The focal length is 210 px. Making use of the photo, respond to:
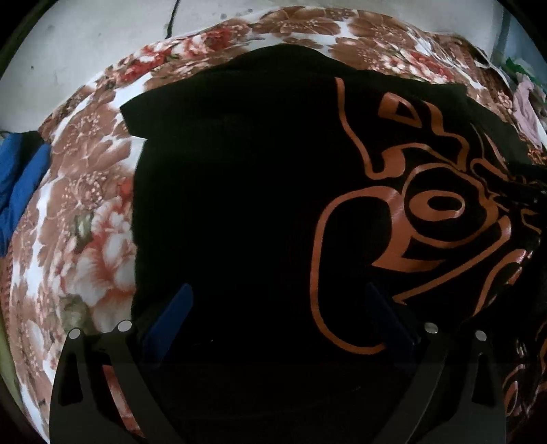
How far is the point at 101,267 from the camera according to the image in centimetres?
12.5

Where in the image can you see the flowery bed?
(85, 239)

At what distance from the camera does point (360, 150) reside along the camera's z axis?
11.8cm

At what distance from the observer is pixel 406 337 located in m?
0.061

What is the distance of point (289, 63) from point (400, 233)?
161 millimetres

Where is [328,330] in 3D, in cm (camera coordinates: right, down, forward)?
(2.6, 5.4, 9.5)

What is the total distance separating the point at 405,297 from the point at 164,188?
0.501ft

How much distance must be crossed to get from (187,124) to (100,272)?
0.135m

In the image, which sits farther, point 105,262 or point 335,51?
point 335,51

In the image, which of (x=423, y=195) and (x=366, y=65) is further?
(x=366, y=65)

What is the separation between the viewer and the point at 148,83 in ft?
0.820

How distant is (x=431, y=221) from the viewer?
0.108 metres

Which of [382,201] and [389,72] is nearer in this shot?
[382,201]

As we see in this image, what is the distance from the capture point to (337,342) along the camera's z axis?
92 millimetres

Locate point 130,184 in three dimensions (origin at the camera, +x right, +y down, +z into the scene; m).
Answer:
(-0.143, -0.040, 0.166)

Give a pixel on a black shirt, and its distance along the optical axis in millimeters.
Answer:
(232,204), 112 millimeters

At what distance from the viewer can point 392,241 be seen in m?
0.109

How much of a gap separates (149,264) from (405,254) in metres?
0.151

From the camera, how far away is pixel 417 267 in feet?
0.339
